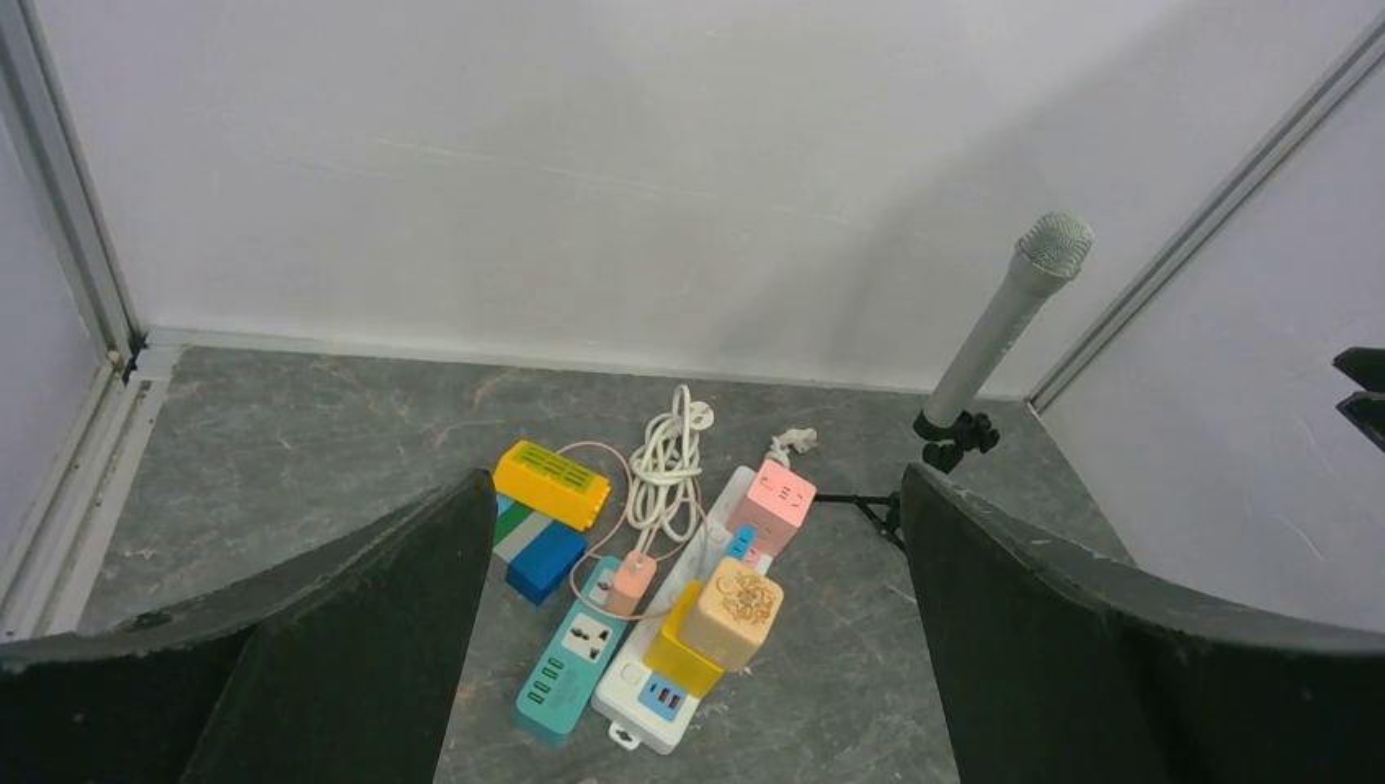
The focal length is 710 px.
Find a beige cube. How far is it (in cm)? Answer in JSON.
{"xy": [729, 621], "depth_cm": 50.7}
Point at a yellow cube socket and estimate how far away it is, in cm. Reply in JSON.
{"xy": [564, 490], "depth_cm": 64.8}
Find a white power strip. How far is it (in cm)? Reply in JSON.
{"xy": [647, 727], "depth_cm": 55.5}
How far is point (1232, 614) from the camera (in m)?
0.08
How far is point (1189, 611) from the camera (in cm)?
7.5
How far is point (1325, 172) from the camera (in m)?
0.78
